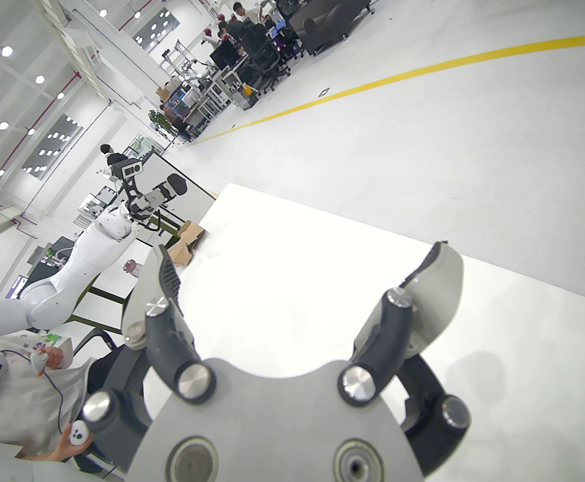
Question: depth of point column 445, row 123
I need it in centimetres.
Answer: 112 centimetres

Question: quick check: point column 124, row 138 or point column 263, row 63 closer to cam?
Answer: Point column 263, row 63

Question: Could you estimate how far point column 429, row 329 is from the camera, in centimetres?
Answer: 7 centimetres

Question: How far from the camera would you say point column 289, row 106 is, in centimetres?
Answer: 273 centimetres

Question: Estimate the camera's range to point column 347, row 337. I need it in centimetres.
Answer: 27 centimetres

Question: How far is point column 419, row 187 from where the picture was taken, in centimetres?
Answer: 102 centimetres

